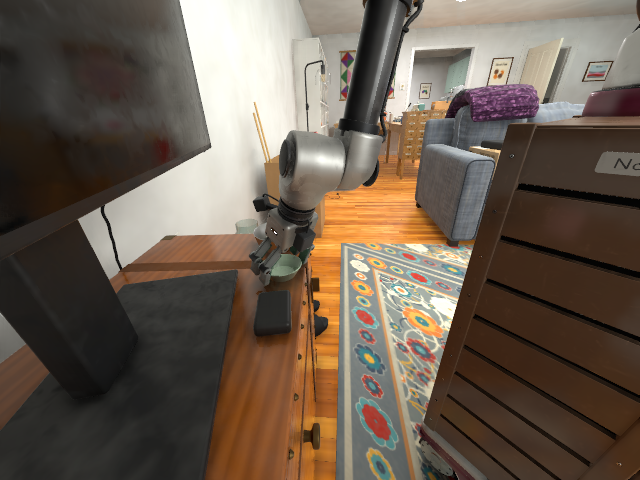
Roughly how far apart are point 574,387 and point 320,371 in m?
0.754

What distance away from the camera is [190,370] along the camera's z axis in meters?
0.322

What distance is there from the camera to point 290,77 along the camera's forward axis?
122.39 inches

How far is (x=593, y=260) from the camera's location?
30.0 cm

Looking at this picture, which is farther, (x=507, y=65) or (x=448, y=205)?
(x=507, y=65)

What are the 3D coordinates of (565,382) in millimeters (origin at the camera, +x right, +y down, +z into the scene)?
(361, 210, 356)

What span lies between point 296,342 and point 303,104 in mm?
3736

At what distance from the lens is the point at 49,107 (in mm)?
203

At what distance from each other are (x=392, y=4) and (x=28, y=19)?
13.71 inches

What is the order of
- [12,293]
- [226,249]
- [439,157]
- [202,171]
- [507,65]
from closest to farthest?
[12,293], [226,249], [202,171], [439,157], [507,65]

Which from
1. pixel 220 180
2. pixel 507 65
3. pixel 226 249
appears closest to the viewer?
pixel 226 249

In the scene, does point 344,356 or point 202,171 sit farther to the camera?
point 202,171

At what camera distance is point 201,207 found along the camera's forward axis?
3.896ft

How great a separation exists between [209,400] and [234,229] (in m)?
1.358

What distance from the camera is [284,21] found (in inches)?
108.95

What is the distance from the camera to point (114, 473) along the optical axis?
0.752ft

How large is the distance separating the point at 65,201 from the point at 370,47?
366mm

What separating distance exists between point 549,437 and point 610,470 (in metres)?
0.066

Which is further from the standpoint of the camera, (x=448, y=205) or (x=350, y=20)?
(x=350, y=20)

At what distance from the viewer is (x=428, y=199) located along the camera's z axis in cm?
213.6

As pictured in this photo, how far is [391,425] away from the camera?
2.502ft

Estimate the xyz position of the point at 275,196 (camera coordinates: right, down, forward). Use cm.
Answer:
(-34.1, -33.3, 185.3)

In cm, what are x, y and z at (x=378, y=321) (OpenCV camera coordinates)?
(27.8, 38.8, 115.0)
